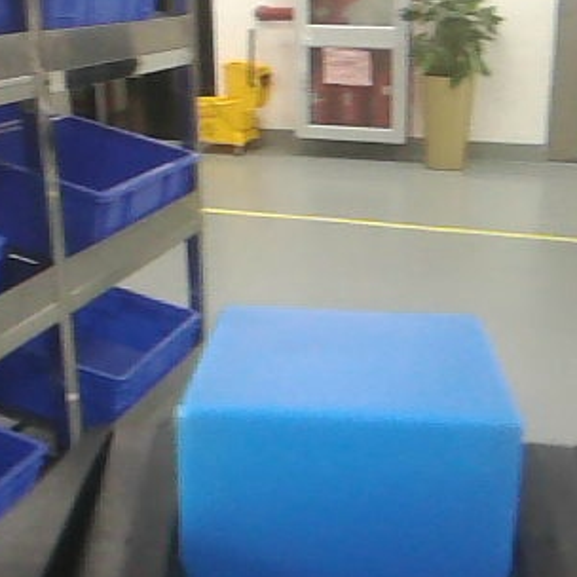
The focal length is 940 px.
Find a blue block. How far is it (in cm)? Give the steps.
Pixel: (352, 439)
Edges: (183, 501), (515, 513)
Span in pixels = sqrt((515 - 183)^2 + (513 - 501)^2) = 332 px
Physical span: about 3.4 cm
Distance = focal length * physical span / span in pixels = 940 * 3.4 / 332 = 9.6 cm
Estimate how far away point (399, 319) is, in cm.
11.8
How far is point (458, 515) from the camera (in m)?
0.10
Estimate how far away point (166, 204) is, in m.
2.13
